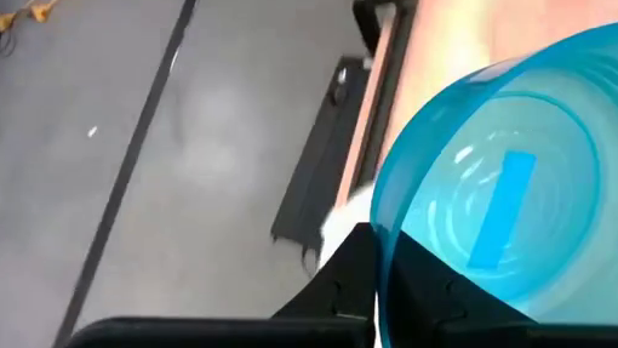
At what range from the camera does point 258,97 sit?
1590mm

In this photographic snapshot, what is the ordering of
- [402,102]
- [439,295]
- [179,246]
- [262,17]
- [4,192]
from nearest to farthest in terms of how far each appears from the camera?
[439,295]
[402,102]
[179,246]
[262,17]
[4,192]

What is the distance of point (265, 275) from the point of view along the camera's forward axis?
1.36 metres

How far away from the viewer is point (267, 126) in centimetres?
153.6

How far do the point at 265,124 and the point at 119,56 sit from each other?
91.9 centimetres

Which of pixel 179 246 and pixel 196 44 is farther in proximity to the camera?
pixel 196 44

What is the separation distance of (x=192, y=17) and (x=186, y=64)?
252 mm

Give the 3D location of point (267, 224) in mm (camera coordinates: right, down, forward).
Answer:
(-146, 181, 1416)

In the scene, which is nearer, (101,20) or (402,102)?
(402,102)

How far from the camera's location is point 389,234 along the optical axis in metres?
0.09

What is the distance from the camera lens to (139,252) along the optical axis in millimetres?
1569

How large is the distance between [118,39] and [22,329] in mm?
1339

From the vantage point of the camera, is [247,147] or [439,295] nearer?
[439,295]

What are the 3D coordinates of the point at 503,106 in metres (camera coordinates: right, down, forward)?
(0.066, -0.023, 0.128)

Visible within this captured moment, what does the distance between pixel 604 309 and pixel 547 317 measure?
0.80 inches

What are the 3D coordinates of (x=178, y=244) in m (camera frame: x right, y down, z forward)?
(-0.488, 0.265, 1.519)

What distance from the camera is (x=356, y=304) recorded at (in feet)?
0.20

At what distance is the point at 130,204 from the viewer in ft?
5.43

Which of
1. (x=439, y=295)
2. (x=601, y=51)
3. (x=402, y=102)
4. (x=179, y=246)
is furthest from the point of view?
(x=179, y=246)

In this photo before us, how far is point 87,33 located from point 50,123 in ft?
1.63

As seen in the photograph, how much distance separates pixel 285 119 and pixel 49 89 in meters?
1.33

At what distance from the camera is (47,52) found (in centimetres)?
212.5

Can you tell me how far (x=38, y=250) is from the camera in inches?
68.90
